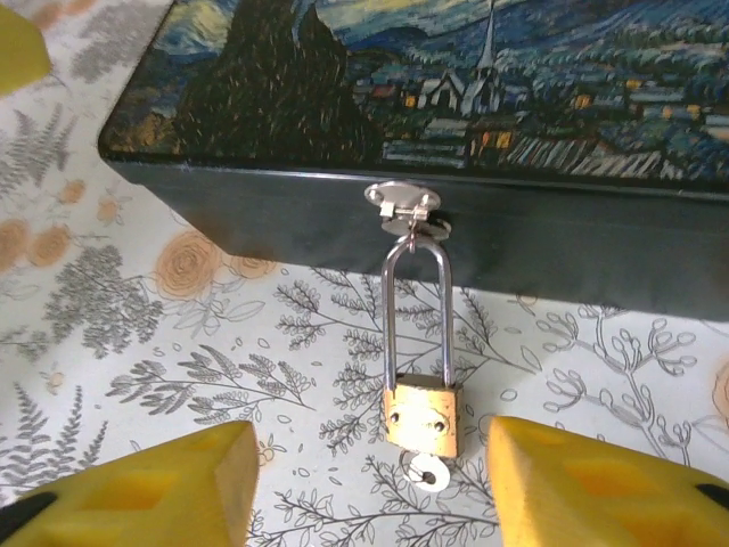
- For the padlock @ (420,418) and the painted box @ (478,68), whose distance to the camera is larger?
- The padlock.
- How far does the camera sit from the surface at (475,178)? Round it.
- 12 centimetres.
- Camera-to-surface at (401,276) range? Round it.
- 20 centimetres.
